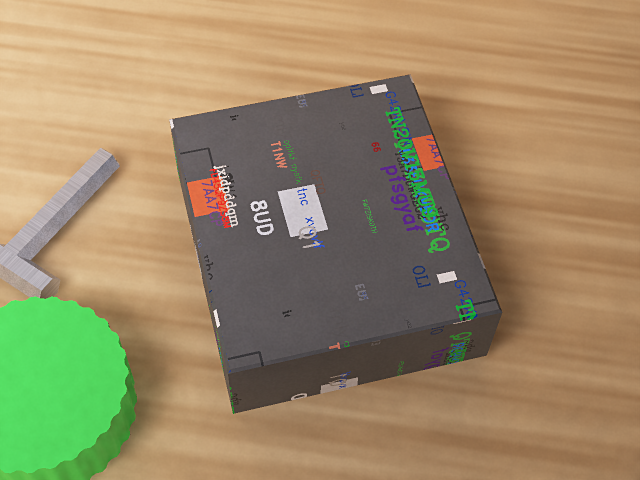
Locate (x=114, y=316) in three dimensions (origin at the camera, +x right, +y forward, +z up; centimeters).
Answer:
(-6.0, 31.4, -2.2)

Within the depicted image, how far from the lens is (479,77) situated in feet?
1.193

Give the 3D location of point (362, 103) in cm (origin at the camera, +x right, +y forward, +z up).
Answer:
(1.3, 32.0, 4.1)

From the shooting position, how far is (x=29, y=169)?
34.0 centimetres

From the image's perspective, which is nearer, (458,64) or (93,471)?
(93,471)

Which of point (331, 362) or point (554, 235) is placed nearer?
point (331, 362)

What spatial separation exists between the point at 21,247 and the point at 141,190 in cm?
4.2

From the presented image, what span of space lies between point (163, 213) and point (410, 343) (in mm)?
93

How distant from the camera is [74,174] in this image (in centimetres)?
32.9

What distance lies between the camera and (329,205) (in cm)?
30.1

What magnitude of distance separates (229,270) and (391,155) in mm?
60

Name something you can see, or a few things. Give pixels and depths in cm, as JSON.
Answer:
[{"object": "hex key", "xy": [49, 225], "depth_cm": 32.1}]

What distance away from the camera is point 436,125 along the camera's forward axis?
353mm

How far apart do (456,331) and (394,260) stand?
25mm

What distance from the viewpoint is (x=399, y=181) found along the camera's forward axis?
30.6 centimetres

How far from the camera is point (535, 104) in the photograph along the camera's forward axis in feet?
1.175

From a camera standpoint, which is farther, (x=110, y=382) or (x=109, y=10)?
(x=109, y=10)

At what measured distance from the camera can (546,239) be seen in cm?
33.1
